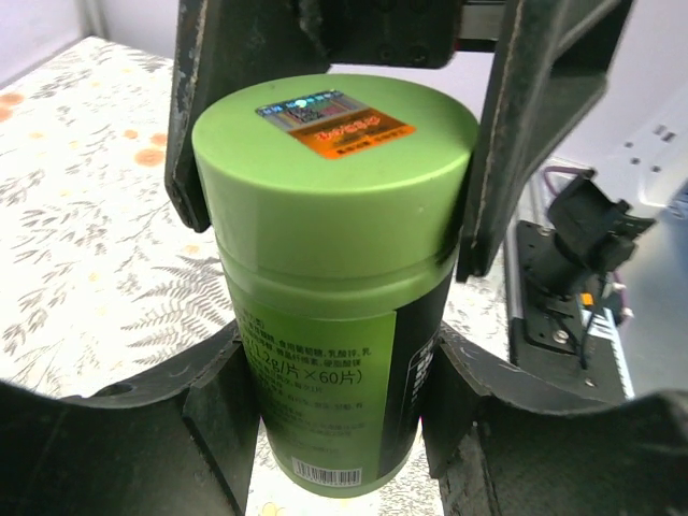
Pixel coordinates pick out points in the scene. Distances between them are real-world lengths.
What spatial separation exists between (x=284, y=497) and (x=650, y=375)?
41.5 centimetres

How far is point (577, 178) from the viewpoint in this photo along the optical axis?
418 millimetres

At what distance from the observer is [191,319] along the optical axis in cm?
39.8

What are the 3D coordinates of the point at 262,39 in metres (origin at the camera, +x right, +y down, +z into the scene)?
(-0.019, -0.051, 0.094)

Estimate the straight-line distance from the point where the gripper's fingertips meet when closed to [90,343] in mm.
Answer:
312

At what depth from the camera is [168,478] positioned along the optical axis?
0.07 metres

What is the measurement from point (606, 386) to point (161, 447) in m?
0.49

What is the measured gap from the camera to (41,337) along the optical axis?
35.9 cm

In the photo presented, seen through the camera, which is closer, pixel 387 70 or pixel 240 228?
pixel 240 228

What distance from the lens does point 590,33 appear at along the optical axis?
100mm

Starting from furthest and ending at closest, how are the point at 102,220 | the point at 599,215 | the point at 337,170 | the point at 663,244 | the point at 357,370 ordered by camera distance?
the point at 663,244 > the point at 102,220 > the point at 599,215 > the point at 357,370 > the point at 337,170

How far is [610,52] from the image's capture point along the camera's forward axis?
102 mm

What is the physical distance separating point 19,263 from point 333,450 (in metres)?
0.43

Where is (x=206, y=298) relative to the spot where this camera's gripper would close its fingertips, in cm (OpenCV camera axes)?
(-13.6, 1.7, 26.7)

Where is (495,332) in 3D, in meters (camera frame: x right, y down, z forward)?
(0.164, 0.078, 0.460)

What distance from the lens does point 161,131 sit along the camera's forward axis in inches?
22.38

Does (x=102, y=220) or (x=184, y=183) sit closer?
(x=184, y=183)

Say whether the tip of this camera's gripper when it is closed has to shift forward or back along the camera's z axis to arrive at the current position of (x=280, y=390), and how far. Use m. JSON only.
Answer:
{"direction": "back", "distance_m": 0.055}

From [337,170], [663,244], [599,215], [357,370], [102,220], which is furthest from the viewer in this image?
[663,244]

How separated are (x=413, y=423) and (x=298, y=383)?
0.04 metres

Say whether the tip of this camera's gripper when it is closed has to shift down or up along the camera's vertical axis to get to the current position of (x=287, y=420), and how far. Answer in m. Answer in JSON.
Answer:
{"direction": "down", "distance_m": 0.019}

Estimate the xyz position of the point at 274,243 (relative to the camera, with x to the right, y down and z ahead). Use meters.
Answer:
(-0.011, -0.003, 0.066)

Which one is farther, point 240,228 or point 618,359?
point 618,359

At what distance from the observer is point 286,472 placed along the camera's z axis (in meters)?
0.12

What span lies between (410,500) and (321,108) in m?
0.34

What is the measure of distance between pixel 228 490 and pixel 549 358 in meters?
0.43

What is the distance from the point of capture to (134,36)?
2.352 feet
